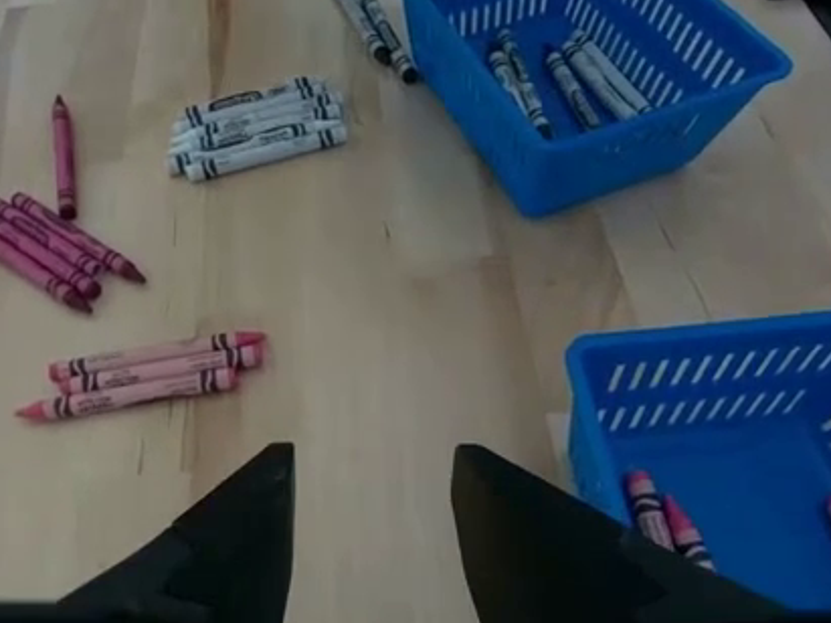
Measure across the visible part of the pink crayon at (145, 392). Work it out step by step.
Real size: about 9.0 cm
Opposite edges: (19, 415), (234, 377)
Size in pixels = sqrt((234 - 19)^2 + (415 - 377)^2) = 218 px
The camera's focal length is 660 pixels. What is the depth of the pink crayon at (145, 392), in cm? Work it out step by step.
Depth = focal length * real size / size in pixels = 660 * 9.0 / 218 = 27.2 cm
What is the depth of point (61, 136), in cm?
34.8
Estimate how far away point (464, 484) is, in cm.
9.9
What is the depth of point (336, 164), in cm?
32.8
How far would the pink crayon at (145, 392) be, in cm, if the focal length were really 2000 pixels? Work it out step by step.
Depth = focal length * real size / size in pixels = 2000 * 9.0 / 218 = 82.6 cm
